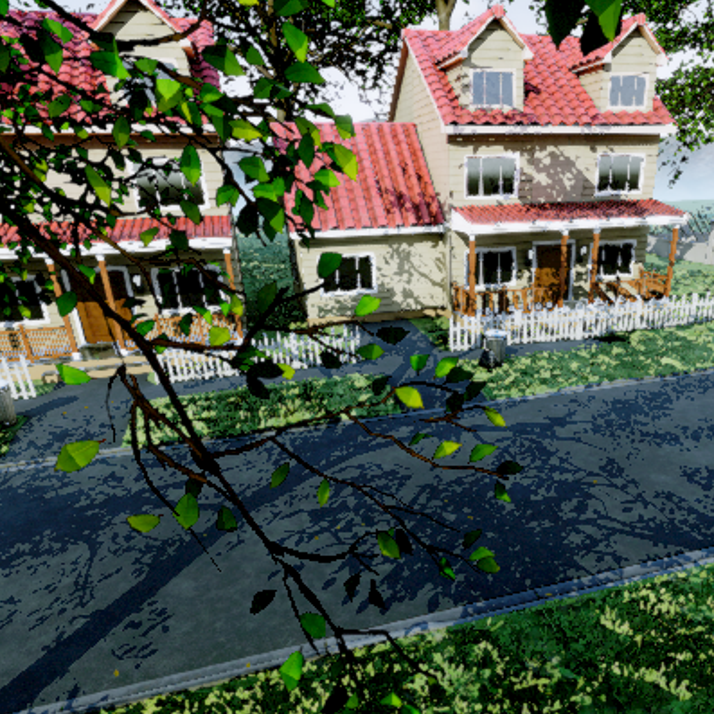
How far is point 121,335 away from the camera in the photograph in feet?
57.6

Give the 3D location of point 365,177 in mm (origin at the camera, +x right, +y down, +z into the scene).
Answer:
(471, -6129, 21299)

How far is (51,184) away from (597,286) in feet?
55.7

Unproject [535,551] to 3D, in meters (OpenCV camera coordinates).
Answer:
(2.61, 2.85, 7.87)

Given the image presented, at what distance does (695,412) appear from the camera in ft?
39.9

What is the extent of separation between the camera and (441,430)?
1233cm

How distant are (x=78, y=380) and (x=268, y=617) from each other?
6.37 m

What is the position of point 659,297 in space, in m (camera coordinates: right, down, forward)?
(11.18, -2.19, 20.38)

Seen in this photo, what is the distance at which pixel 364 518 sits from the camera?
9174 mm

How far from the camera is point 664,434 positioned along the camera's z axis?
441 inches

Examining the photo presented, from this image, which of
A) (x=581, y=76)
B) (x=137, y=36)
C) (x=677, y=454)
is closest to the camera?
(x=677, y=454)

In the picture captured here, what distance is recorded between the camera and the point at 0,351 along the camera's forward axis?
18.9m

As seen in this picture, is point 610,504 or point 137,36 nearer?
point 610,504

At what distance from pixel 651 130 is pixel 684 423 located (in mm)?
12903

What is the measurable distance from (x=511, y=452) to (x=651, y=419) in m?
3.64

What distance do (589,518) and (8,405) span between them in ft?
41.9

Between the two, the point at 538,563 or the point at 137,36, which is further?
the point at 137,36

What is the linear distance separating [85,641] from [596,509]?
744 centimetres

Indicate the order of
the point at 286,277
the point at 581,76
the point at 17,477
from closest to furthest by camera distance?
1. the point at 17,477
2. the point at 581,76
3. the point at 286,277

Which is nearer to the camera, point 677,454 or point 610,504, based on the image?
point 610,504

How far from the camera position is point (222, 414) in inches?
549

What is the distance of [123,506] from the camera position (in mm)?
10322

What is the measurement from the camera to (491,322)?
17.7 m
